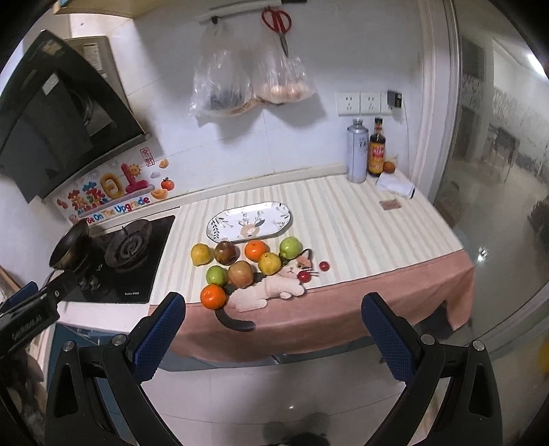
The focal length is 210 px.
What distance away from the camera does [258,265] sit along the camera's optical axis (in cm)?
55.0

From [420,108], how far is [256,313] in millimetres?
966

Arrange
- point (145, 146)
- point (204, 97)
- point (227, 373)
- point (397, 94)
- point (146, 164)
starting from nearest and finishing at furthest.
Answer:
point (204, 97) → point (397, 94) → point (145, 146) → point (146, 164) → point (227, 373)

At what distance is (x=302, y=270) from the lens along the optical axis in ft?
1.73

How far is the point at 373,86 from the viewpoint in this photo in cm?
56.5

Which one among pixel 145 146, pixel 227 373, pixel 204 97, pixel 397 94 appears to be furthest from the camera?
pixel 227 373

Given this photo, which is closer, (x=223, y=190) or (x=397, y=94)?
(x=397, y=94)

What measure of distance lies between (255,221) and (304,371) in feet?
2.87

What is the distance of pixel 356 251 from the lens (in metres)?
0.56

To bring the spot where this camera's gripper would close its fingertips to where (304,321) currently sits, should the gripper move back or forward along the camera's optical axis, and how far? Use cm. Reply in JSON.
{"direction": "forward", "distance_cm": 32.4}

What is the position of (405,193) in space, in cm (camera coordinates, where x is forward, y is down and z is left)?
(66.6, -14.8, -49.1)

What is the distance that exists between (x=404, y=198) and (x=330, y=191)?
11.33 inches

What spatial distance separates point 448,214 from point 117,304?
4.331 feet

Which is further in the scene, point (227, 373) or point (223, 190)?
point (227, 373)

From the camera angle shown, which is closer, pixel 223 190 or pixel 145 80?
pixel 145 80

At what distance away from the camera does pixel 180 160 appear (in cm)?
73.2

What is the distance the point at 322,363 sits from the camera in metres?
0.99

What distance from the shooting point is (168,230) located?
76.0 centimetres

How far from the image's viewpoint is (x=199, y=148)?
70.6 centimetres

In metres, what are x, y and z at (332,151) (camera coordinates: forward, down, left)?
(0.766, -0.321, -0.233)

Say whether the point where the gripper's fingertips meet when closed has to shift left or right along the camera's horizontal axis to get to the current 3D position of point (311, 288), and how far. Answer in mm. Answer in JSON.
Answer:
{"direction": "right", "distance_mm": 94}

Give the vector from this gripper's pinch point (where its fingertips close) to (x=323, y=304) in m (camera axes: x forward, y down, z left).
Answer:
(0.342, 0.132, -0.116)

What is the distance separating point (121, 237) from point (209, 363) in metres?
0.71

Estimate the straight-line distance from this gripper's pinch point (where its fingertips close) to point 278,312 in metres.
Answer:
0.38

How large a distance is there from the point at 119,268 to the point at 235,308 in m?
0.52

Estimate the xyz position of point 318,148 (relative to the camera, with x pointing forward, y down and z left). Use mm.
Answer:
(754, -325, -175)

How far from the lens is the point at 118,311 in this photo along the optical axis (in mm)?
529
